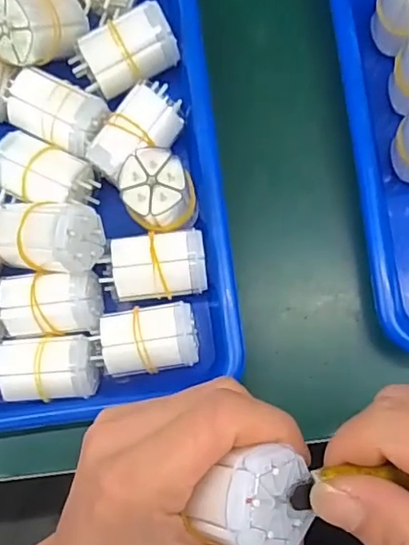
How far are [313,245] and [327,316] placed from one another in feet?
0.15

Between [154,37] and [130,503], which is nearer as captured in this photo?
[130,503]

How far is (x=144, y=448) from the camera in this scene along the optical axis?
0.619 ft

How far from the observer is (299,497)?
18.5cm

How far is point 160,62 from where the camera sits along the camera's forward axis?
383 millimetres

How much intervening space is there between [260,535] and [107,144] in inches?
10.09

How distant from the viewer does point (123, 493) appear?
0.591ft

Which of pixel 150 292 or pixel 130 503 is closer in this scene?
pixel 130 503

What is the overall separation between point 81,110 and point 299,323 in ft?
0.62

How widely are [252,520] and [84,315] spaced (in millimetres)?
197

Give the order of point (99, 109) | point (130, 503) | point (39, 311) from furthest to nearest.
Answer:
point (99, 109), point (39, 311), point (130, 503)

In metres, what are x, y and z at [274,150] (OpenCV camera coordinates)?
(0.045, -0.076, 0.387)

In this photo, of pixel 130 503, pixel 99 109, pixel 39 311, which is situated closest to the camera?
pixel 130 503

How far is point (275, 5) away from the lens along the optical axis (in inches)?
16.30

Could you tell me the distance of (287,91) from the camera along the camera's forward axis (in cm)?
39.4

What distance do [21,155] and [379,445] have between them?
0.28 meters

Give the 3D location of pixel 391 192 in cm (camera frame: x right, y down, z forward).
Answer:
(11.8, -4.8, 37.5)

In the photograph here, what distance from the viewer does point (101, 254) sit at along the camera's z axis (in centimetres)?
34.7

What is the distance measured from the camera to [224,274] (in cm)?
35.2

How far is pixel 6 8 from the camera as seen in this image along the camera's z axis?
0.36 metres

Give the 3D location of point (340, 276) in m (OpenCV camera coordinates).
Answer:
(0.087, 0.004, 0.371)

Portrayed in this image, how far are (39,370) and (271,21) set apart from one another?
277mm
